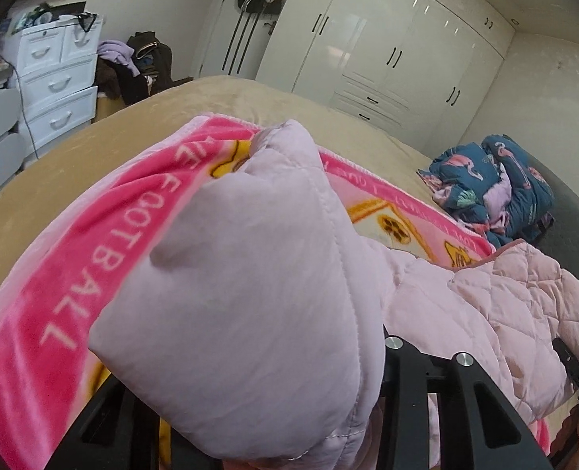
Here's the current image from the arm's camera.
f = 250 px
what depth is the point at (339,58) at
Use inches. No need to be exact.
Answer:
76in
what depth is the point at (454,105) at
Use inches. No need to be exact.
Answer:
79in
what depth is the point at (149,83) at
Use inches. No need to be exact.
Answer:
49in
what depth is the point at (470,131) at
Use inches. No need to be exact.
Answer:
83in
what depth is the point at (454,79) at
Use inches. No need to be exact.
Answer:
71in
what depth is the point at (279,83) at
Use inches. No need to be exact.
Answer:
85in
